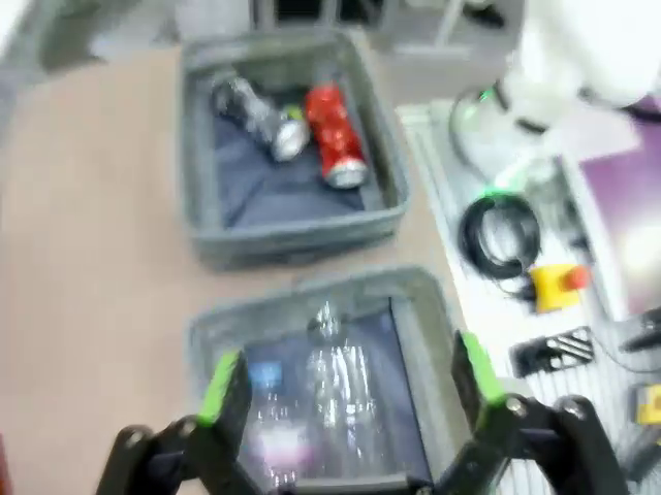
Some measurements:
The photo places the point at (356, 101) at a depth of forty-five centimetres.
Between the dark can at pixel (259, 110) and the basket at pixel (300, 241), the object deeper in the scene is the dark can.
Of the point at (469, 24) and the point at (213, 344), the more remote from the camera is the point at (469, 24).
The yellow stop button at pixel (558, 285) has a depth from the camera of fifty-three centimetres.
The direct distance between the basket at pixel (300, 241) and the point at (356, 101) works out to twenty-one centimetres.
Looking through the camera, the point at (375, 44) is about one hundred fifty-nine centimetres away.
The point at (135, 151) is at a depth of forty-three centimetres.
